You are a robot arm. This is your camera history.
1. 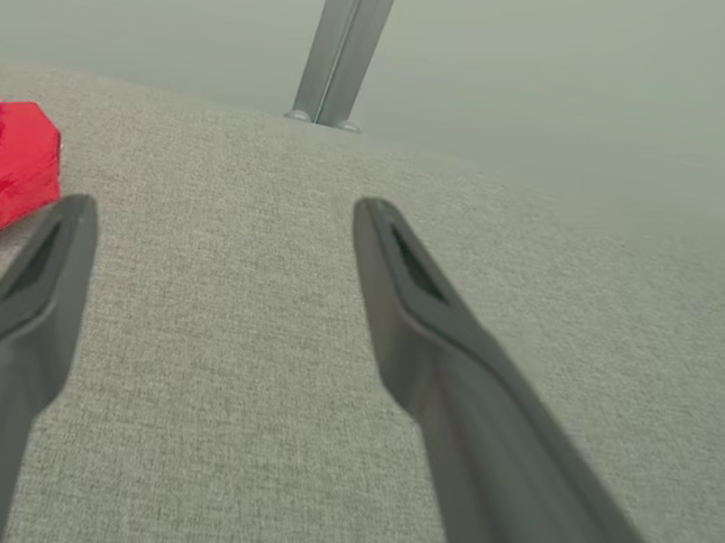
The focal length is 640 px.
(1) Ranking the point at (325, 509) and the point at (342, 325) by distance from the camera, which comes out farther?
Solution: the point at (342, 325)
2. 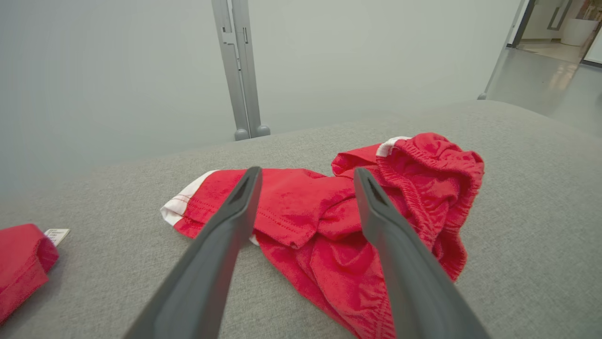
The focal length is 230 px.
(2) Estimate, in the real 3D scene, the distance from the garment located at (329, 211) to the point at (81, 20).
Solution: 61.3 cm
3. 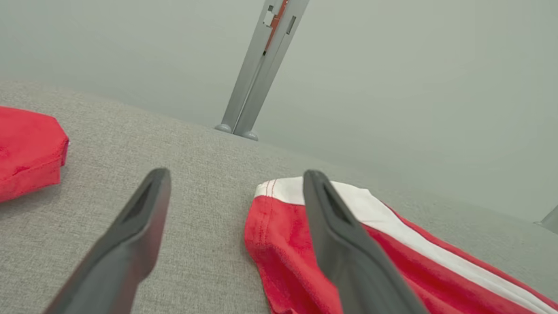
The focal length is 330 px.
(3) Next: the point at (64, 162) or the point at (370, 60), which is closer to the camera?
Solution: the point at (64, 162)
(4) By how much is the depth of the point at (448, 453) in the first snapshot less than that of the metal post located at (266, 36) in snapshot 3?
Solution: 58.2 cm
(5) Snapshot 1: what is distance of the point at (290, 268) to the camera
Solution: 31.2 cm
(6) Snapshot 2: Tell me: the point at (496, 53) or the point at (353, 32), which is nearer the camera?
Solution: the point at (353, 32)
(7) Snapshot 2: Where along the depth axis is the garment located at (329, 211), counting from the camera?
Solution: 19.1 cm
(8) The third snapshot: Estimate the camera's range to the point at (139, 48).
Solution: 62.1 cm
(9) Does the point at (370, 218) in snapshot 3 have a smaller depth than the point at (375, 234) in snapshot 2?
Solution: no
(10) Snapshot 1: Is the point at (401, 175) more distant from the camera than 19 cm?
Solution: yes
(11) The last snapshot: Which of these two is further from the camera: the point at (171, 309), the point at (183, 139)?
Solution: the point at (183, 139)
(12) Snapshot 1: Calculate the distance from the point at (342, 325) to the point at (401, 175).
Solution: 16.9 cm
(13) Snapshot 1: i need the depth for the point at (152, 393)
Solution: 23.3 cm
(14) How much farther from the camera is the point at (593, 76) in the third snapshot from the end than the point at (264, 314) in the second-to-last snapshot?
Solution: 64.5 cm
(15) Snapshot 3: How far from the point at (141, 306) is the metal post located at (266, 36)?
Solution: 58.1 cm
